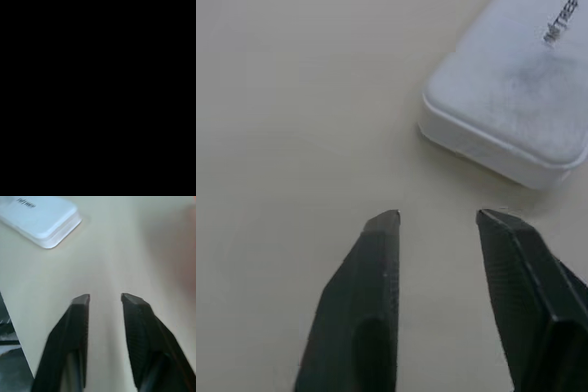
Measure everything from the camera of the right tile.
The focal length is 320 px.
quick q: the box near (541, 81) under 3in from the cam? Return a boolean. False
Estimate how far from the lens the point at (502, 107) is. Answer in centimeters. 15.9cm.
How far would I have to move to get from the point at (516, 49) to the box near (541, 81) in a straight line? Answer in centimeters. 2.5cm.
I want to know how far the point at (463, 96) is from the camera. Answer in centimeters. 16.3cm.
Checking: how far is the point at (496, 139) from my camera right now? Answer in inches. 6.1in.
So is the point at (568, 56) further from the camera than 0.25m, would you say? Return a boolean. False
